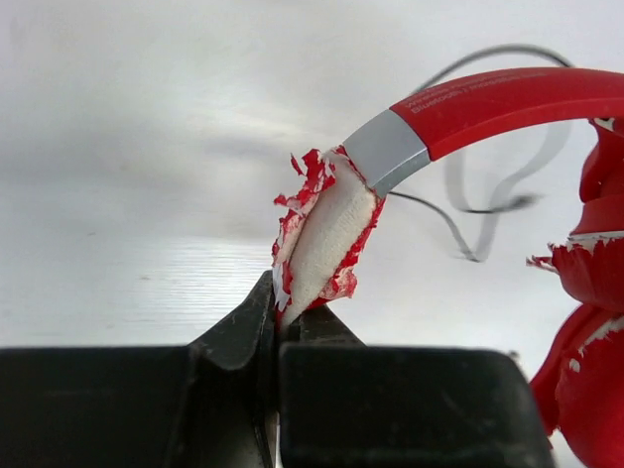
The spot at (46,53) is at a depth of 22.9 centimetres.
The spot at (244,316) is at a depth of 9.9 centimetres.
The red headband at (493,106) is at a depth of 8.5 centimetres.
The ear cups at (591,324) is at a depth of 14.1 centimetres.
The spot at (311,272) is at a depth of 9.2 centimetres.
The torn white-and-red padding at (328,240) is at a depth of 8.8 centimetres.
